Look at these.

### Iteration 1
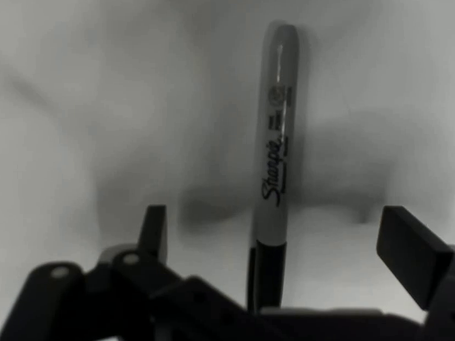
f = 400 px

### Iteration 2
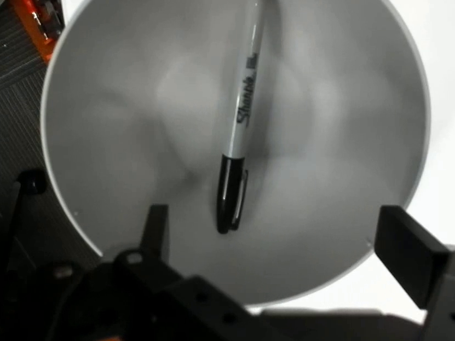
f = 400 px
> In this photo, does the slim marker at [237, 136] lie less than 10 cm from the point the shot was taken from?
no
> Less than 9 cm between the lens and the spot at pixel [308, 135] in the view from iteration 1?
no
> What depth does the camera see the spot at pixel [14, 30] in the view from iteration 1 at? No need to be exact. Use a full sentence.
In camera coordinates, the spot at pixel [14, 30] in the view from iteration 1 has a depth of 14 cm.
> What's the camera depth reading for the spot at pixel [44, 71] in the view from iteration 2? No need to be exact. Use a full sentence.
Along the camera's viewing axis, the spot at pixel [44, 71] in the view from iteration 2 is 95 cm out.
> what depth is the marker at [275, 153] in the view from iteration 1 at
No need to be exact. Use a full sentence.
The distance from the camera to the marker at [275, 153] in the view from iteration 1 is 16 cm.
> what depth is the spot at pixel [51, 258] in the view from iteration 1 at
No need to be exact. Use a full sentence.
The spot at pixel [51, 258] in the view from iteration 1 is at a depth of 17 cm.
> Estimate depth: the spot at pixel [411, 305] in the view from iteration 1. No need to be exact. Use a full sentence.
The spot at pixel [411, 305] in the view from iteration 1 appears at a camera distance of 20 cm.
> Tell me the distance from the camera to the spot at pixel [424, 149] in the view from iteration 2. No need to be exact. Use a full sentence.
The spot at pixel [424, 149] in the view from iteration 2 appears at a camera distance of 18 cm.
